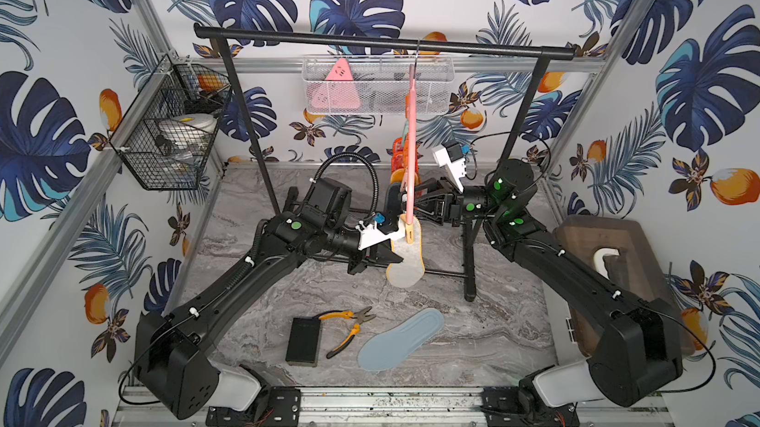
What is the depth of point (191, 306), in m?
0.441
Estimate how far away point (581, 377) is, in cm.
53.3
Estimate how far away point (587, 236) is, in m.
0.864
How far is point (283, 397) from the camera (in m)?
0.771
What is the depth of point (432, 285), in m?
0.953
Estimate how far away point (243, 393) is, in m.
0.616
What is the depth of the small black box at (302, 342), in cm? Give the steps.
Real size: about 10.4 cm
Endpoints: (300, 365), (305, 319)
Size in pixels = sqrt((305 - 300)^2 + (365 - 319)^2) = 46 px
Focal length: about 340 px
Distance = focal length * real size / size in pixels = 340 * 10.4 / 46 = 76.9 cm
